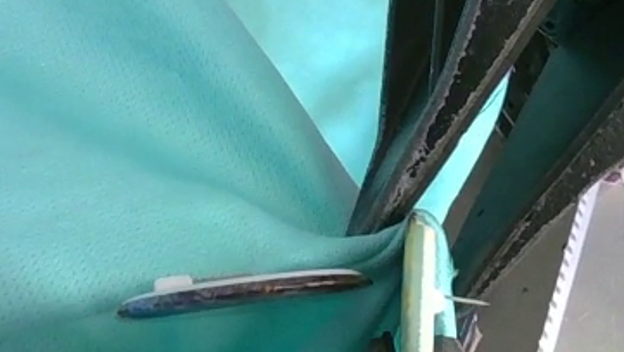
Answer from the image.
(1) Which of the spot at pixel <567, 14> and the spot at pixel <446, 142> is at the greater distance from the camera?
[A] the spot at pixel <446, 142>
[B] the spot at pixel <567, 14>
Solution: B
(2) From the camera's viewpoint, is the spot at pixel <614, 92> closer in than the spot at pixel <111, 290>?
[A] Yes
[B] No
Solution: A
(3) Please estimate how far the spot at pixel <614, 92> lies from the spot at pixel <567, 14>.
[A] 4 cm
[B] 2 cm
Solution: A
